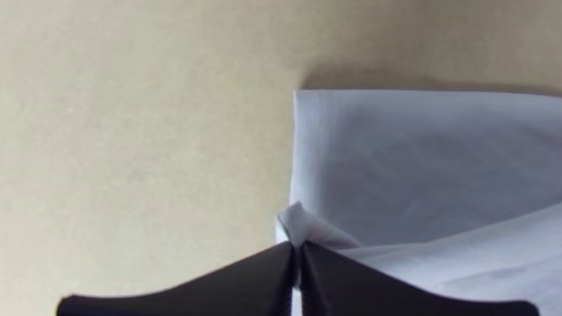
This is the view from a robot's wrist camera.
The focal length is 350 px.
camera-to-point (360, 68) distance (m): 0.182
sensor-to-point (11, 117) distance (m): 0.196
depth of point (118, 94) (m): 0.190
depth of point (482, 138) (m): 0.177
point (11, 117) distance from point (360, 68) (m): 0.243
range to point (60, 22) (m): 0.195
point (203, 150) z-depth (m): 0.186
